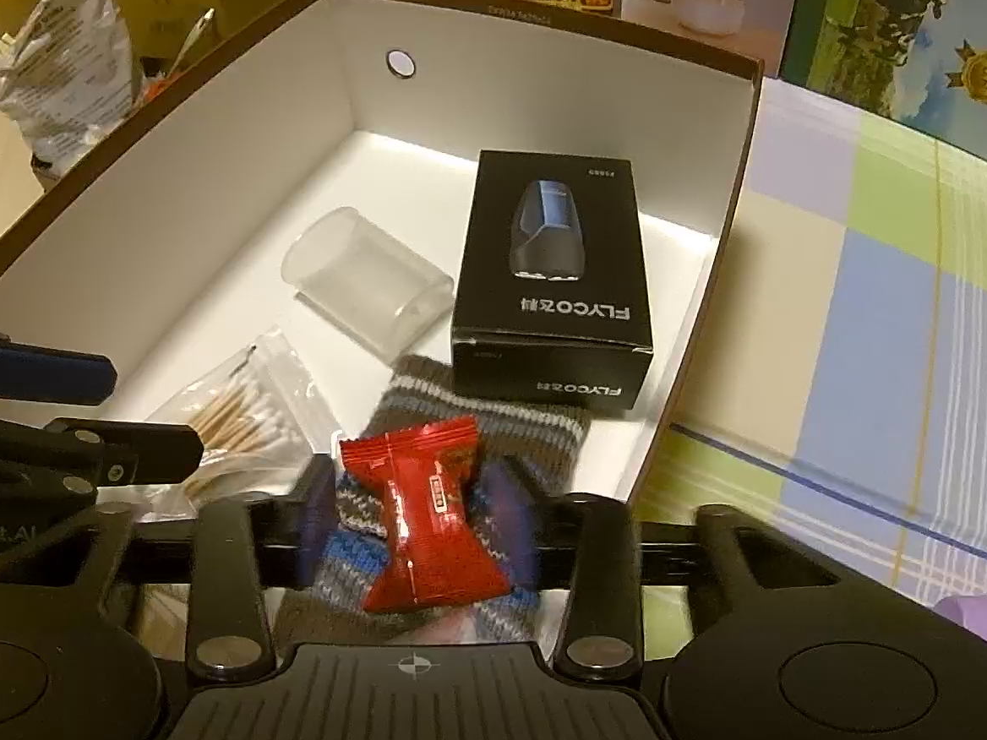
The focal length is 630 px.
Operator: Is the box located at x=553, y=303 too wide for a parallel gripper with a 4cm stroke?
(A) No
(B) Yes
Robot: B
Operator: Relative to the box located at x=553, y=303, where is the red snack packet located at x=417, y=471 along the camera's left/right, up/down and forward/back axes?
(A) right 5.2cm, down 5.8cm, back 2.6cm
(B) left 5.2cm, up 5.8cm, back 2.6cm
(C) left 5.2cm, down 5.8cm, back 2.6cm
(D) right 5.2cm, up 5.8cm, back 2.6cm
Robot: C
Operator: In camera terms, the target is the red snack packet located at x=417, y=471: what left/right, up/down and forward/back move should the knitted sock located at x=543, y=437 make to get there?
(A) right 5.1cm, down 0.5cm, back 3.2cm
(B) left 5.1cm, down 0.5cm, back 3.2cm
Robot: B
